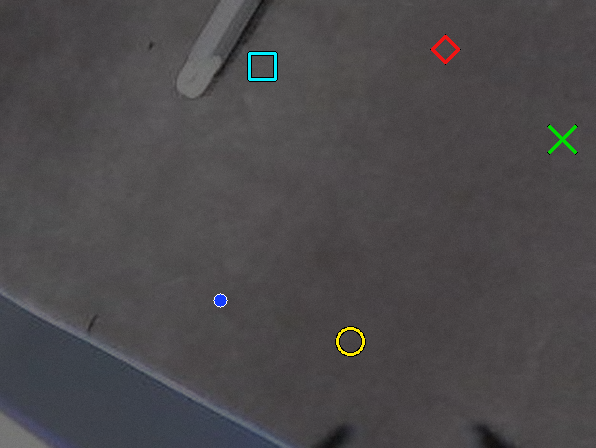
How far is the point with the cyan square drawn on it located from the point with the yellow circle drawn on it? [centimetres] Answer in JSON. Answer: {"value_cm": 16}
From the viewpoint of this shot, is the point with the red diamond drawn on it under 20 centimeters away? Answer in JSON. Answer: {"value": false}
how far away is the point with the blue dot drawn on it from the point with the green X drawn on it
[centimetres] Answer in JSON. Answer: {"value_cm": 17}
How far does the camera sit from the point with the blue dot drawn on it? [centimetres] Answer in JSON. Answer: {"value_cm": 40}
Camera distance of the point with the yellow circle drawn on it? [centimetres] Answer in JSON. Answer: {"value_cm": 36}
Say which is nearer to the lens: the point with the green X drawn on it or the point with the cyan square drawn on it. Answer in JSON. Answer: {"value": "point with the green X drawn on it"}
